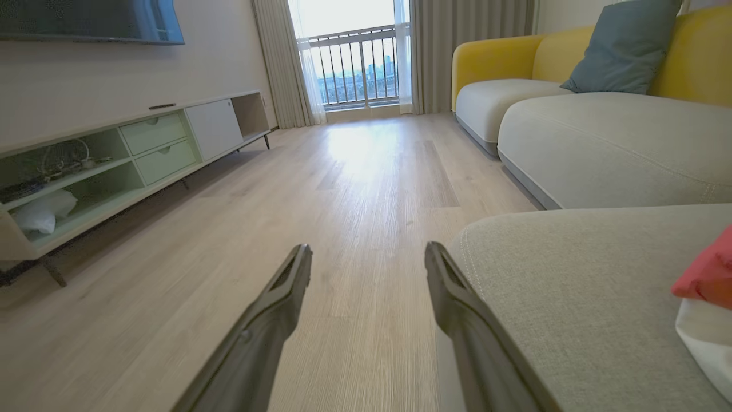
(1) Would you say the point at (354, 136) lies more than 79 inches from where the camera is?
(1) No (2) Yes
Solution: 2
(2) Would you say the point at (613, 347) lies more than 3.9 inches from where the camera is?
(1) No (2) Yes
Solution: 2
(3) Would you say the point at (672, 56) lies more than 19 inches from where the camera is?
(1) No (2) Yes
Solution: 2
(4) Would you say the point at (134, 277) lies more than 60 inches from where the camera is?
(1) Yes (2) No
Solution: 2
